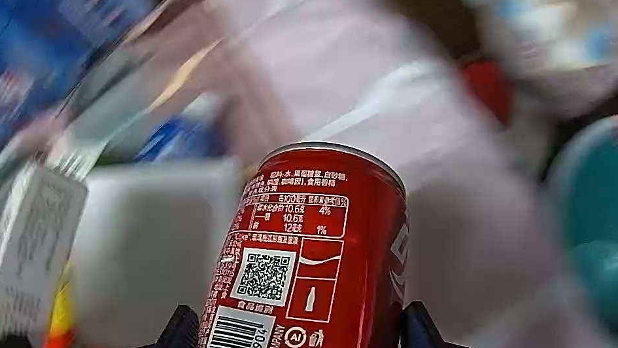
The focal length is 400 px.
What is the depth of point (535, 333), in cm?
18.7
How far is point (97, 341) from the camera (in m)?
0.259
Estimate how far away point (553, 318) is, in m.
0.187
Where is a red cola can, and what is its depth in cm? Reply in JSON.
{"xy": [300, 320], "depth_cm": 9.3}
